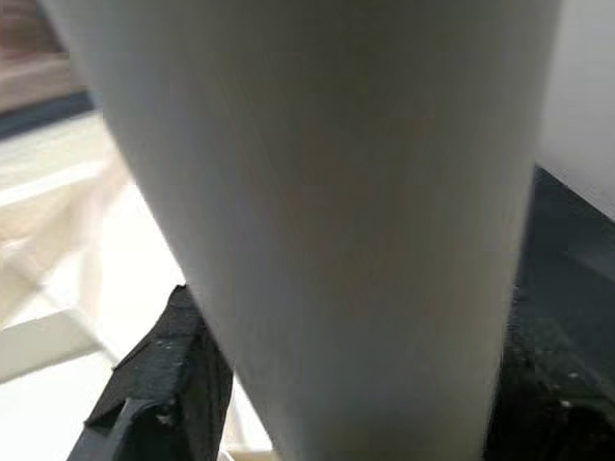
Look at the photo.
- Quick one: the surface at (613,297) or the surface at (163,422), which is farther out from the camera?
- the surface at (613,297)
- Is the surface at (536,456) nearer to the point the photo was taken from than the surface at (339,12)?
- no
- What distance is there between the surface at (341,108) and the surface at (339,12)?
- approximately 8 millimetres
- how far apart the surface at (163,422) and the surface at (538,370)
- approximately 54 millimetres
